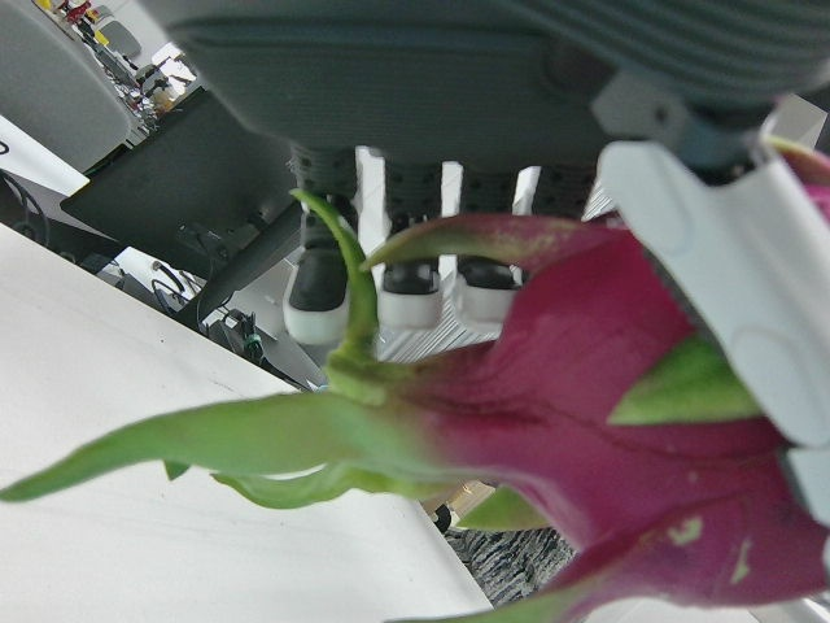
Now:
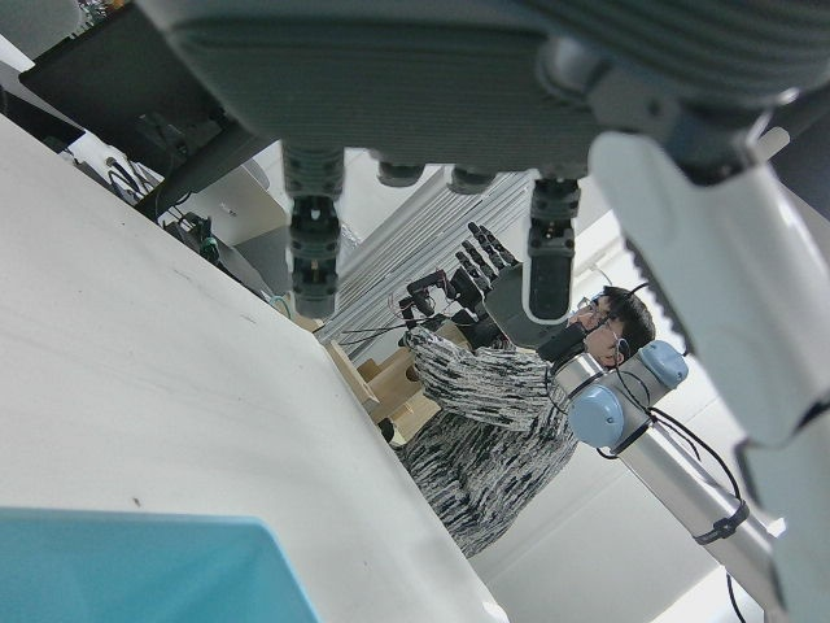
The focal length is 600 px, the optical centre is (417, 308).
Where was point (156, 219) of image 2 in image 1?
[198, 324]
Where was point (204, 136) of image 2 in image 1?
[243, 239]
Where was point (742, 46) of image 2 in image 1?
on the gripper
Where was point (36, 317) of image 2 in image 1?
hidden
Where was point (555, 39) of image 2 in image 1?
on the gripper
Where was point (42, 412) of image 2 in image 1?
[57, 598]
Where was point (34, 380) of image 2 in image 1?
[51, 559]
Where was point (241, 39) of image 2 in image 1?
on the gripper
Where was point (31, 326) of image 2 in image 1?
hidden
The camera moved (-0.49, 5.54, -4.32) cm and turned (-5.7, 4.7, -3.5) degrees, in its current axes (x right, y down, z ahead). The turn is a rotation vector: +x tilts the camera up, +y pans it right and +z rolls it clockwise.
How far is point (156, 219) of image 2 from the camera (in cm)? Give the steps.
In image 1: (198, 324)
Lens distortion: small
Without the rotation = (198, 324) rotated by (5.7, -4.7, 3.5) degrees = (141, 248)
Parallax in y = 248 − 219 = 29 px
Pixels from centre = 248 − 308 = -60 px
Depth = (focal length × move down − pixels from centre × move ahead) / parallax = (600 × 5.54 − (-60) × (-4.32)) / 29 = (3324 − 259.2) / 29 = 3064.8 / 29 = 105.7 cm
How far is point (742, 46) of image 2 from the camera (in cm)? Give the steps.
In image 1: it moves with the camera, so can't triangulate
Depth ≈ 6.5 cm
